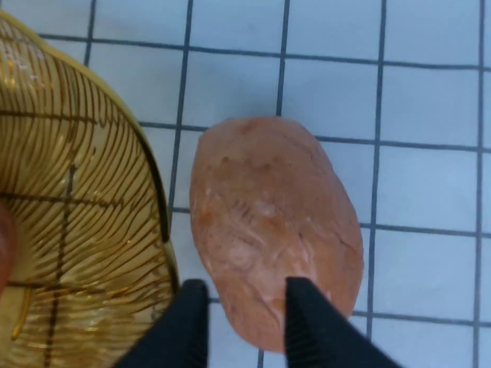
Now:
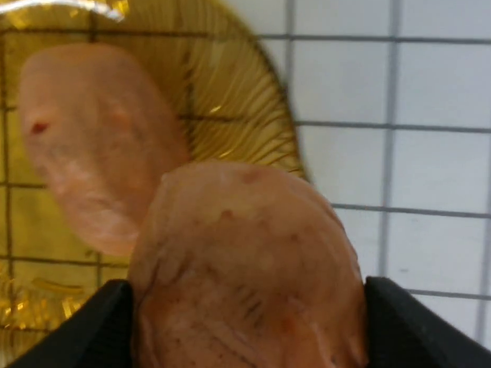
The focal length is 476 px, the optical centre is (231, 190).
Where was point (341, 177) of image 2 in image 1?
hidden
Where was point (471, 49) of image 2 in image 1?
[344, 147]
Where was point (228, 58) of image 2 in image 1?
[112, 141]
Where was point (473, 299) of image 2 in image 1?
out of view
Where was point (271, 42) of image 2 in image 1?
[158, 130]
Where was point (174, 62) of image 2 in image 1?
[58, 143]
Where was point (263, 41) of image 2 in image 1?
[150, 128]
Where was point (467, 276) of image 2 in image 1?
out of view
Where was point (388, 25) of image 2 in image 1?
hidden
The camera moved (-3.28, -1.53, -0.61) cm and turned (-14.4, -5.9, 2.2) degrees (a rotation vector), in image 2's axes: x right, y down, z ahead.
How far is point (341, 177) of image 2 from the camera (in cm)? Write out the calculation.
Match in image 1: hidden, so can't triangulate
Depth by eye ≈ 22.6 cm
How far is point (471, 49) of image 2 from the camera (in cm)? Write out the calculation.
Match in image 1: (344, 147)
Lens distortion: small
Corrected for the turn = (344, 147) rotated by (14.4, 5.9, -2.2) degrees = (402, 11)
Parallax in x = 402 − 471 = -69 px
Pixels from centre = 402 − 231 = 171 px
Depth = (focal length × move right − pixels from centre × move ahead) ÷ parallax = (476 × (-3.28) − 171 × (-0.61)) ÷ (-69) = (-1561.28 − (-104.31)) ÷ (-69) = -1456.97 ÷ (-69) = 21.1 cm
